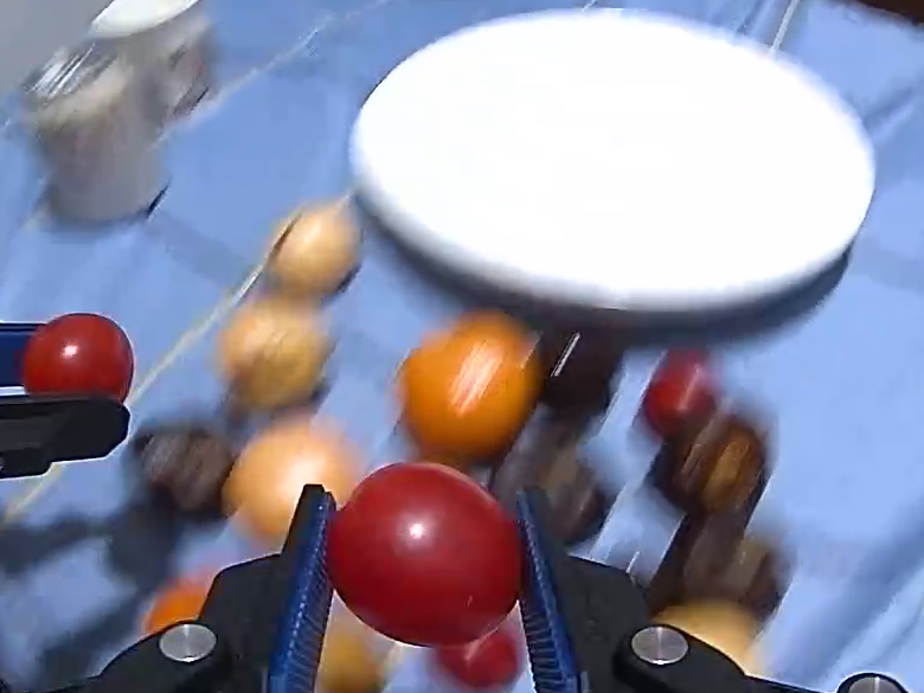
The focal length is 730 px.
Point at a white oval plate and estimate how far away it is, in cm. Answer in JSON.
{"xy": [576, 159], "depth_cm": 36.9}
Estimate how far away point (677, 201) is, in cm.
34.0
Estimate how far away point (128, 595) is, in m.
0.229
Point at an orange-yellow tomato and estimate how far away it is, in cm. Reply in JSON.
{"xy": [470, 384], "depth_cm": 23.3}
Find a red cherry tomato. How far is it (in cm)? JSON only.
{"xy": [424, 550], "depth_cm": 10.3}
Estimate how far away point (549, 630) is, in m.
0.082
